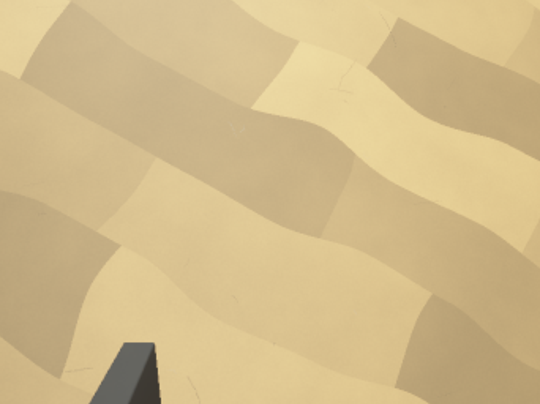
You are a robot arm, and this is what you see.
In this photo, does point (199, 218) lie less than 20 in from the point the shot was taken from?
yep
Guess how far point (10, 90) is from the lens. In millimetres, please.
235 mm
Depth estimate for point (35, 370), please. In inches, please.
8.5 in
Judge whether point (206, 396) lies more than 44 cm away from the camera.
nope
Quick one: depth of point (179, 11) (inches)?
9.9 in
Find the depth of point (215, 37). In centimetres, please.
25.0 cm
